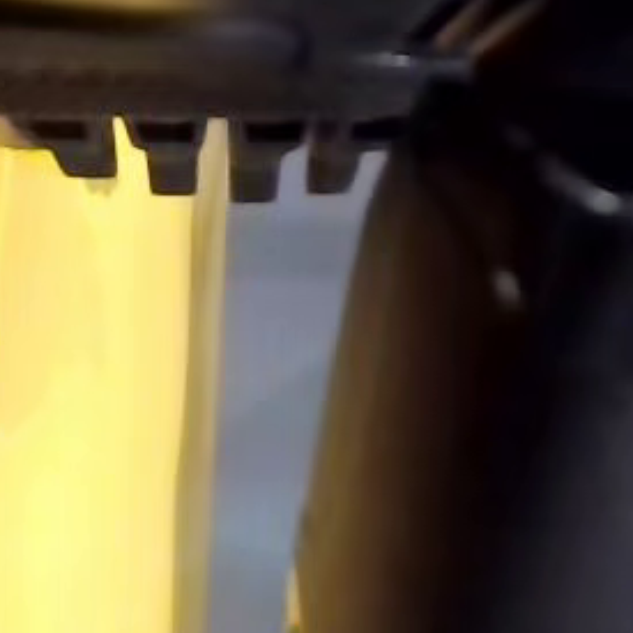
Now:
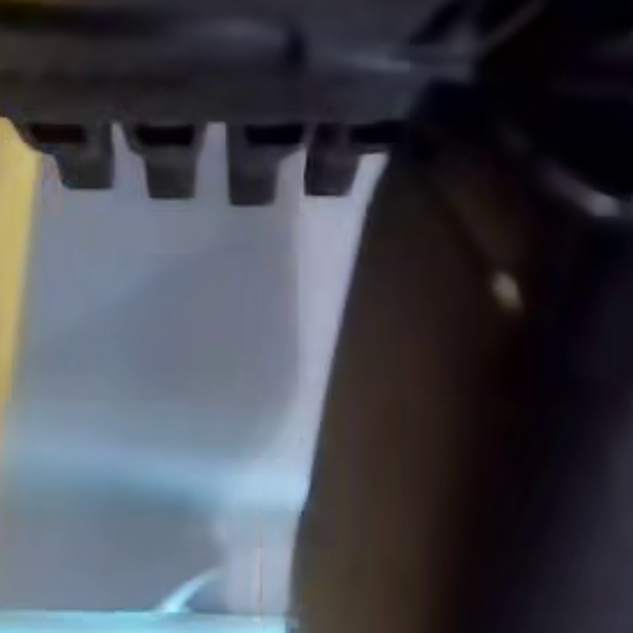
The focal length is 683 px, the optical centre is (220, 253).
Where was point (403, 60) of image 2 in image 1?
on the gripper
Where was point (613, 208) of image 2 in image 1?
on the gripper
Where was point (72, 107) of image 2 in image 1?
on the gripper
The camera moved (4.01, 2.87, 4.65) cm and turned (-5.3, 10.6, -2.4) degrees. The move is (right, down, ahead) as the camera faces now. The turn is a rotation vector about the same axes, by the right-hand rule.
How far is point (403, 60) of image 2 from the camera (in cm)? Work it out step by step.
Match in image 1: it moves with the camera, so can't triangulate
Estimated depth ≈ 5.5 cm
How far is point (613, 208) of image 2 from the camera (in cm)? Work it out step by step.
Match in image 1: it moves with the camera, so can't triangulate
Estimated depth ≈ 4.1 cm
